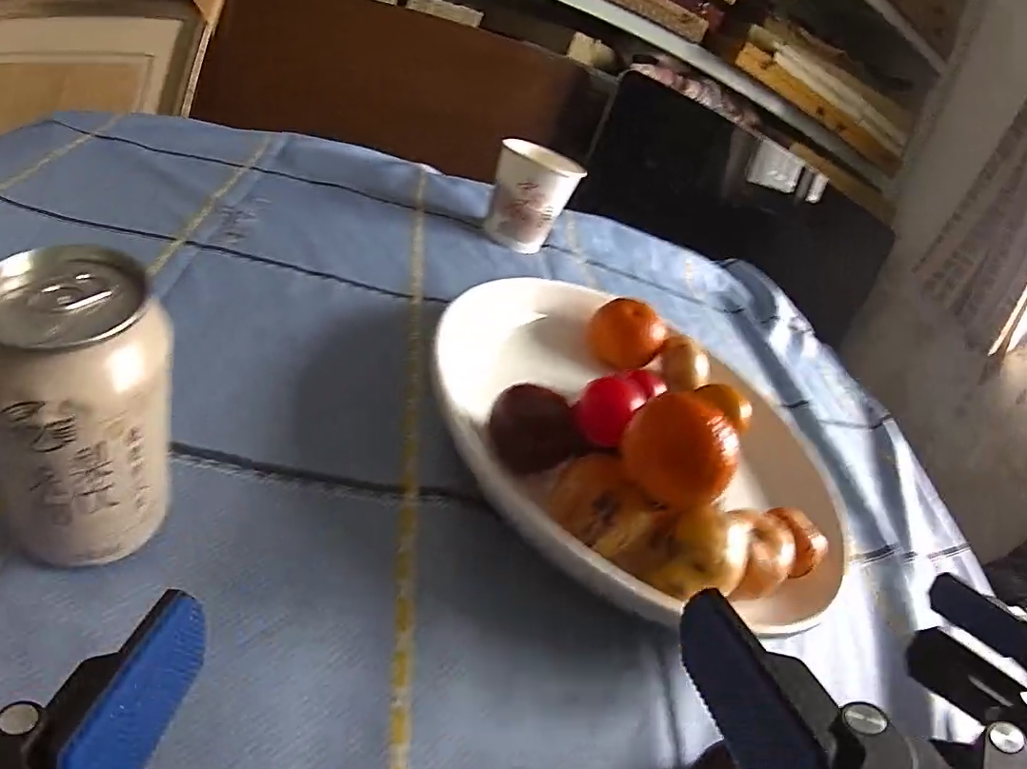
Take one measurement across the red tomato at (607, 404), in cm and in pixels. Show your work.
Real size ≈ 3.2 cm
Edge pixels: (586, 438), (627, 375)
Size in the image = √((627 − 586)² + (438 − 375)²) = 75 px
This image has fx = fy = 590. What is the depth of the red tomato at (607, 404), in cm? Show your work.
Depth = focal length × real size ÷ size in the image = 590 × 3.2 ÷ 75 = 25.2 cm
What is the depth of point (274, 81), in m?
1.036
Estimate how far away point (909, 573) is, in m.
0.305
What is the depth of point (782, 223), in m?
1.235
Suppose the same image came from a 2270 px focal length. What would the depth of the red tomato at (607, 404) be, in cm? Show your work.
Depth = focal length × real size ÷ size in the image = 2270 × 3.2 ÷ 75 = 96.9 cm
